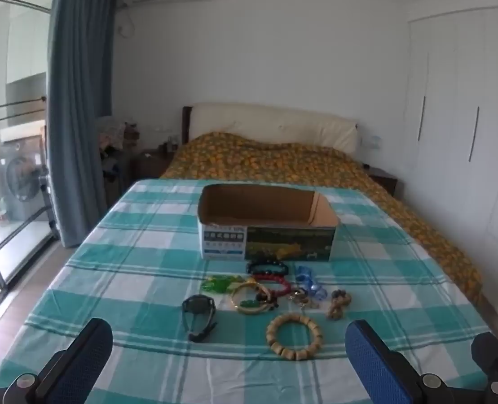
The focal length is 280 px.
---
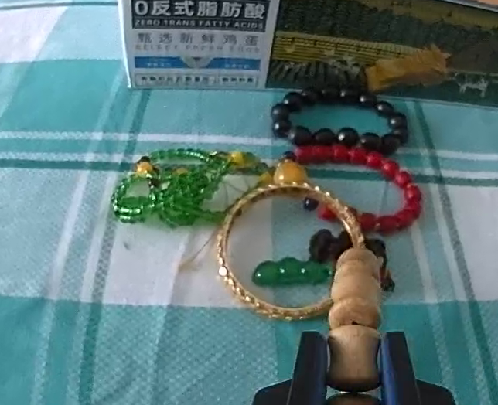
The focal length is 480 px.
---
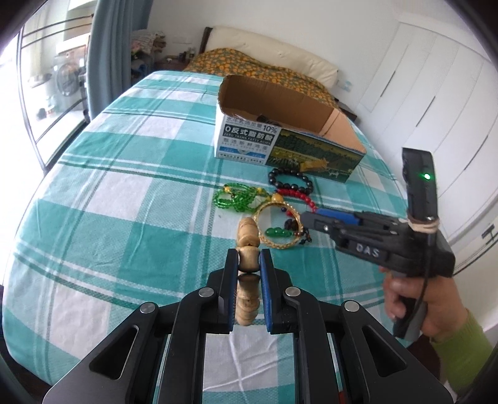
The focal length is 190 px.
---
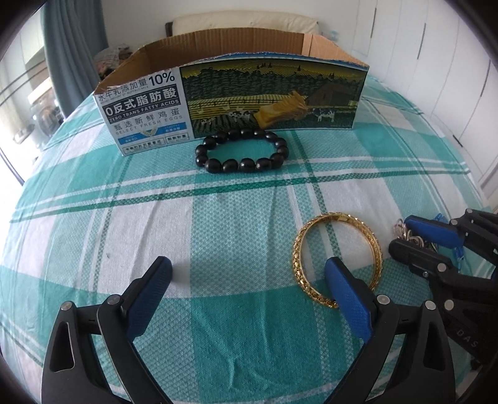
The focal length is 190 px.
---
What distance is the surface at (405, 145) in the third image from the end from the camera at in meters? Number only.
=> 0.28
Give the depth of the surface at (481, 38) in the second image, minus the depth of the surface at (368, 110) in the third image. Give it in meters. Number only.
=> -1.87
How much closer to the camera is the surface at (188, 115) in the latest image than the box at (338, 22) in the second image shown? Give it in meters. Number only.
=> 0.10
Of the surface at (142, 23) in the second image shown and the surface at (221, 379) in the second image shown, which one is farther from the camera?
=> surface at (142, 23) in the second image shown
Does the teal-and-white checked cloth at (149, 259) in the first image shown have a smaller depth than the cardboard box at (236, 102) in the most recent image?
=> no
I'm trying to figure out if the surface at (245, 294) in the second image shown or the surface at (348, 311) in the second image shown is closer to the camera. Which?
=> surface at (348, 311) in the second image shown
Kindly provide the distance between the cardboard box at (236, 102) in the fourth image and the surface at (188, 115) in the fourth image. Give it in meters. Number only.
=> 0.05
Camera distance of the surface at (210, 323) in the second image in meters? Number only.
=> 0.20
